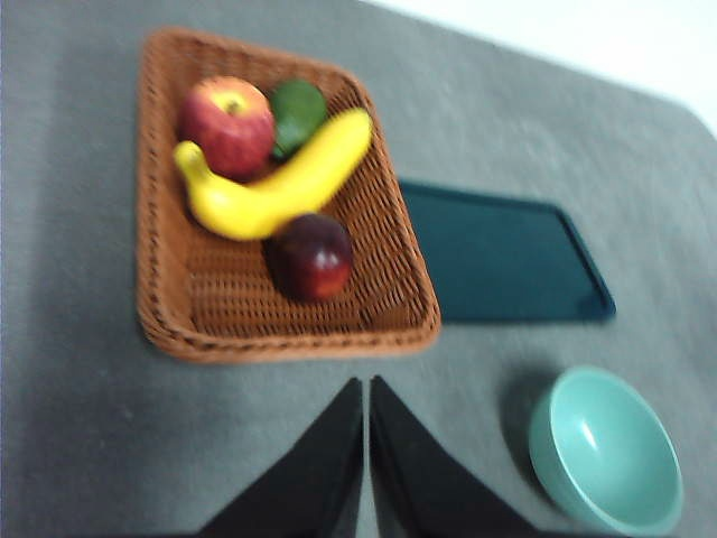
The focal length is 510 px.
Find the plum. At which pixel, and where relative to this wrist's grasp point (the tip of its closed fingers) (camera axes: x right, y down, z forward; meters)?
(314, 254), offset (-0.036, -0.040, 0.217)

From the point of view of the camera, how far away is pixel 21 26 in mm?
426

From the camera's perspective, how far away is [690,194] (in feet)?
2.675

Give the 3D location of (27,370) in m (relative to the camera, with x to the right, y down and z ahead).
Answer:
(-0.193, 0.057, 0.290)

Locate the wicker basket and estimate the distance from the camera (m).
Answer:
[168,325], 0.272 m

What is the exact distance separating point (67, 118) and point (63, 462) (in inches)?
10.26

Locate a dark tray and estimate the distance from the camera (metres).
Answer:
[504,257], 0.525 metres

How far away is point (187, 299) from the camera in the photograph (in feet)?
1.112

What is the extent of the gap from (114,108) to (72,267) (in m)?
0.158

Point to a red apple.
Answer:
(223, 123)

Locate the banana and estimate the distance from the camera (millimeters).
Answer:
(280, 185), 379 millimeters

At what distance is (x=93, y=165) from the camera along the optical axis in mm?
382

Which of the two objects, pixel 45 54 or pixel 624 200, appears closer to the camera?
pixel 45 54

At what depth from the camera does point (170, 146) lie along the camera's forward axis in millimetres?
364

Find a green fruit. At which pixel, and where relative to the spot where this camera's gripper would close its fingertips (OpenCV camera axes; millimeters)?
(298, 112), offset (-57, -158, 293)

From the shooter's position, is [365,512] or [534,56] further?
[534,56]

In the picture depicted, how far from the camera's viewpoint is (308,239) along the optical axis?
343mm

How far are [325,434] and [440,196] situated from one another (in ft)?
1.522

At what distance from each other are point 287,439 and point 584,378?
23.7 centimetres

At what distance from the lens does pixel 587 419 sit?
1.415 feet

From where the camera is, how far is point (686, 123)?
99.1cm

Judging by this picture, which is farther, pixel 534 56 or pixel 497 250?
pixel 534 56

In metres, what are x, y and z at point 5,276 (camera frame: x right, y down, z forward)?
(-0.221, 0.004, 0.312)
